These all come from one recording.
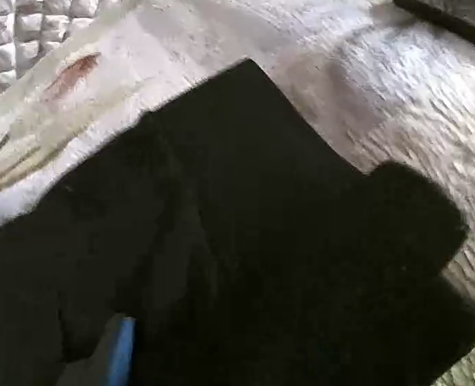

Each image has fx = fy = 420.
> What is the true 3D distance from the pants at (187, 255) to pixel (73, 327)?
As the crow flies, the pants at (187, 255) to pixel (73, 327) is 47 millimeters.
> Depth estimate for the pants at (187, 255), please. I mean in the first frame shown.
The camera depth at the pants at (187, 255) is 128 millimeters.
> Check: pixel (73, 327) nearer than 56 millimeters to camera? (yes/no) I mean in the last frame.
no
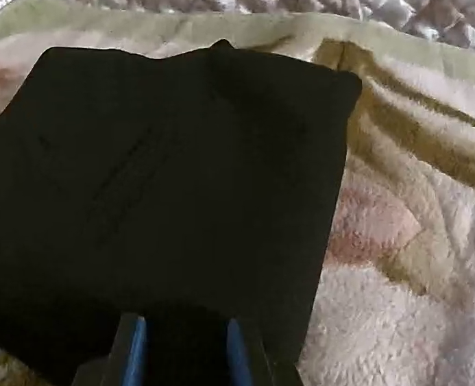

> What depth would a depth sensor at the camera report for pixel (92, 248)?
The distance from the camera to pixel (92, 248) is 150 millimeters.
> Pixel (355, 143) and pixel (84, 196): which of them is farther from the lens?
Of pixel (355, 143) and pixel (84, 196), the one farther from the camera is pixel (355, 143).
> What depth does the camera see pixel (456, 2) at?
Along the camera's viewing axis, pixel (456, 2) is 334 millimeters out.
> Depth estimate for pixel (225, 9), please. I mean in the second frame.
The range from the camera to pixel (225, 9) is 422 millimeters.
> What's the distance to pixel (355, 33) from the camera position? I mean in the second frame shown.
Pixel (355, 33) has a depth from the camera of 322 millimeters.
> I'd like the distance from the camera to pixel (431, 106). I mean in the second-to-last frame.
By my estimate, pixel (431, 106) is 146 millimeters from the camera.
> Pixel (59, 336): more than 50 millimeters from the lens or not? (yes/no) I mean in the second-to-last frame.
yes
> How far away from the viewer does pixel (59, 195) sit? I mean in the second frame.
Pixel (59, 195) has a depth from the camera of 171 millimeters.
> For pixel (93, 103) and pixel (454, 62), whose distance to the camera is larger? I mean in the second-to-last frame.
Comparing how far pixel (93, 103) and pixel (454, 62) are from the camera, the farther is pixel (93, 103).
